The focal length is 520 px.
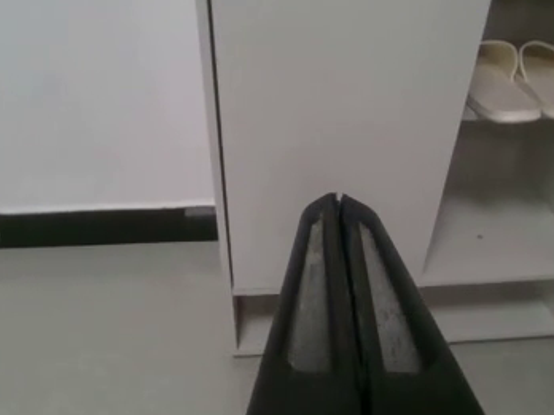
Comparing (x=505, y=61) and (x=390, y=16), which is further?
(x=505, y=61)

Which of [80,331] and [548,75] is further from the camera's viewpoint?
[80,331]

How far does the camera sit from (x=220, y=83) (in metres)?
0.461

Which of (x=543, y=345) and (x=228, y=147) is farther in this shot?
(x=543, y=345)

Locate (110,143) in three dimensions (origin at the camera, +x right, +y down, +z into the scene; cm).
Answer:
(-24.8, -9.4, 79.4)

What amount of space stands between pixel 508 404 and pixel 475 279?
182 millimetres

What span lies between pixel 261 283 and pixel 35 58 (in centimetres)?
42.6

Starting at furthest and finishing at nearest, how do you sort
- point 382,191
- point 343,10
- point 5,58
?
point 5,58 > point 382,191 > point 343,10

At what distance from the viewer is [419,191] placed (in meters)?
0.561

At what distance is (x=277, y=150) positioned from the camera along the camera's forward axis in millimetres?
510

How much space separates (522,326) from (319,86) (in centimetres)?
51.2

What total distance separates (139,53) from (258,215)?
31.4 centimetres

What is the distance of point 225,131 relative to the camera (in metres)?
0.490

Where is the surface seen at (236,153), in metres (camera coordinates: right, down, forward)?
(-0.039, -0.051, 0.506)

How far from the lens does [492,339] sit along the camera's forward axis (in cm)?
74.2

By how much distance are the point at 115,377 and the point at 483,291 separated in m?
0.555

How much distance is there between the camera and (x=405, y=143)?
0.521 meters

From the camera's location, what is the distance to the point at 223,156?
50.5 cm

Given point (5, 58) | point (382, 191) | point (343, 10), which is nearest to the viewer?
point (343, 10)

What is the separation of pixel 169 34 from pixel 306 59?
31.4 centimetres

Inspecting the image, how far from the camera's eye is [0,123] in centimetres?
76.4

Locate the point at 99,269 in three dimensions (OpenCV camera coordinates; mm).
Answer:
(-289, 102, 856)

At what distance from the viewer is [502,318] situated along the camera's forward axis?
0.761m
